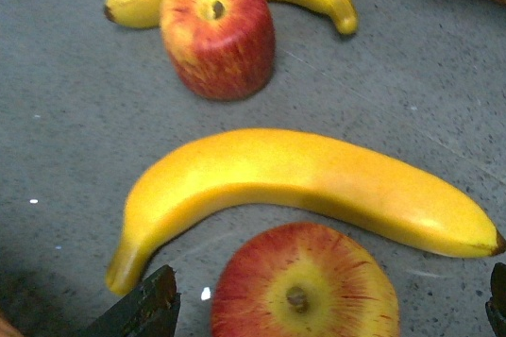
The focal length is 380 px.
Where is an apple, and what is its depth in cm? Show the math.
Location: (305, 317)
Opposite edges: (210, 316), (398, 316)
Size in the image = 398 − 210 = 188 px
Real size ≈ 6.5 cm
Depth = focal length × real size / size in the image = 380 × 6.5 / 188 = 13.1 cm
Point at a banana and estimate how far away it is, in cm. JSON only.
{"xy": [339, 179], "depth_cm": 18.1}
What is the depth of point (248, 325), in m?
0.124
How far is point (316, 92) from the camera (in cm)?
25.1
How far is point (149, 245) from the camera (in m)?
0.194
